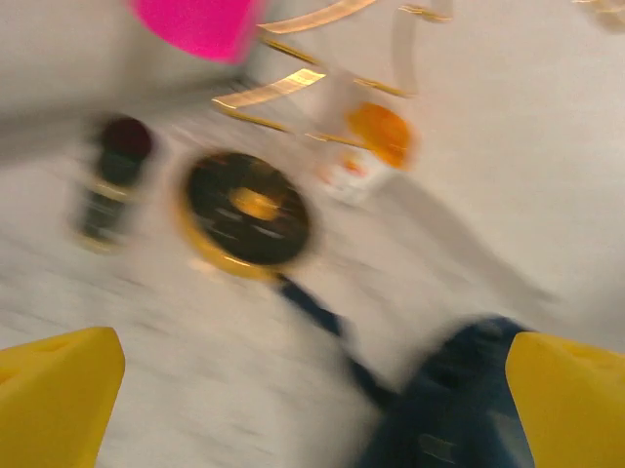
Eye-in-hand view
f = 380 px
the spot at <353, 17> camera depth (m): 0.51
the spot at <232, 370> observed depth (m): 0.29
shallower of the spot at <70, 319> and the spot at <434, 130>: spot at <70, 319>
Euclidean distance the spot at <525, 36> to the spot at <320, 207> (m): 0.31
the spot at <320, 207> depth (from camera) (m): 0.48
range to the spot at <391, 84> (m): 0.52
